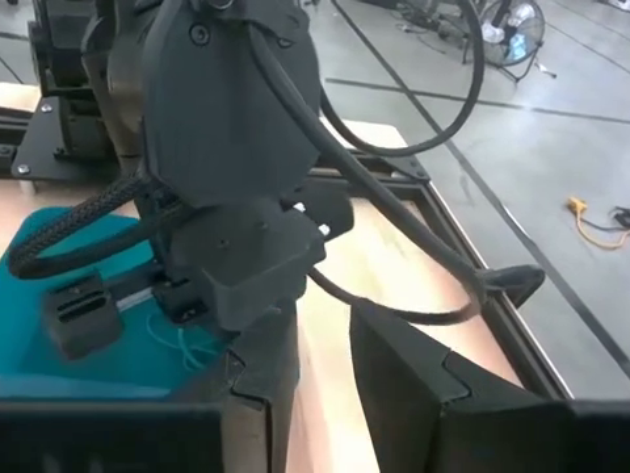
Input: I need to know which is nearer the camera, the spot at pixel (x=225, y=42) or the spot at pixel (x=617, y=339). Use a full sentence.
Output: From the camera's viewpoint, the closer of the spot at pixel (x=225, y=42) and the spot at pixel (x=617, y=339) is the spot at pixel (x=225, y=42).
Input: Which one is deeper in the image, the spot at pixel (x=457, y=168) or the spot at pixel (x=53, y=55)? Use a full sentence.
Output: Ranking the spot at pixel (x=53, y=55) and the spot at pixel (x=457, y=168) by depth, the farther comes out as the spot at pixel (x=457, y=168).
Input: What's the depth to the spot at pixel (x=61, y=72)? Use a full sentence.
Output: From the viewpoint of this photo, the spot at pixel (x=61, y=72) is 0.32 meters away.
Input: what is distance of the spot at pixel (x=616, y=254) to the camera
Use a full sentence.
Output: Along the camera's viewing axis, the spot at pixel (x=616, y=254) is 2.30 meters out.
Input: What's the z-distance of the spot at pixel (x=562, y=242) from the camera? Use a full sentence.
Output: The spot at pixel (x=562, y=242) appears at a camera distance of 2.25 meters.
